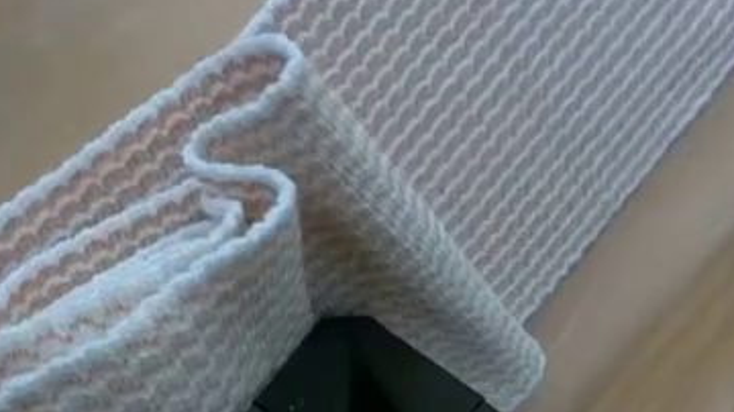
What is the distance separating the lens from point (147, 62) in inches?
3.32

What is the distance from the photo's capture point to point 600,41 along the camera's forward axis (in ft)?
0.387

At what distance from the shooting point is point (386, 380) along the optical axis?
0.263 ft

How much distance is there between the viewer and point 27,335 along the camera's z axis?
75mm

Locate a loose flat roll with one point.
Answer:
(66, 309)

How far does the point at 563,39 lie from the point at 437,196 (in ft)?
0.112

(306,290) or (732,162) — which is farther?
(732,162)

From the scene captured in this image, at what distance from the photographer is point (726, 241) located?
134 mm

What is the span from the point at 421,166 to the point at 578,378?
0.169ft

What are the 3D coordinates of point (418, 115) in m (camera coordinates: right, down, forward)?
(0.008, -0.014, 0.107)

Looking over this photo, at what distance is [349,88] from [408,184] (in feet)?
0.058

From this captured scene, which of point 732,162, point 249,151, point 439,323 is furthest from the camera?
point 732,162

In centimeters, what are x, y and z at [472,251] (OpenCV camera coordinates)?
(1.7, 0.8, 11.4)

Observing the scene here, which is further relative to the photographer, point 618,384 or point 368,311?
point 618,384

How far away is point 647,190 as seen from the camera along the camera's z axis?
12.8 cm

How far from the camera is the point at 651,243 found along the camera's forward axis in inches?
5.09

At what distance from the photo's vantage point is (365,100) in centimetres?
10.3

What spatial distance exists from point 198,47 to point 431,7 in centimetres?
3.9
